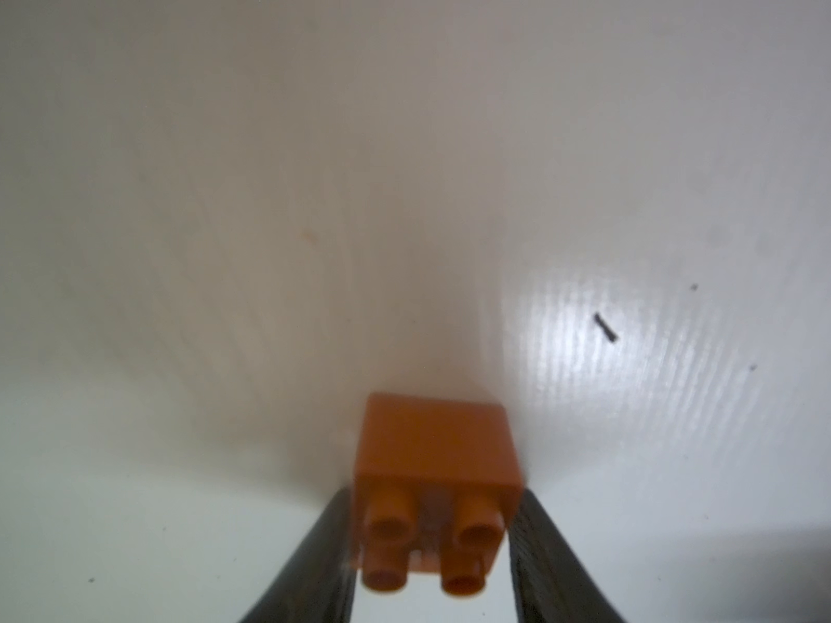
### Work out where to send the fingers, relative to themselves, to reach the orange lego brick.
0.1 cm right, 3.2 cm up, 1.7 cm back

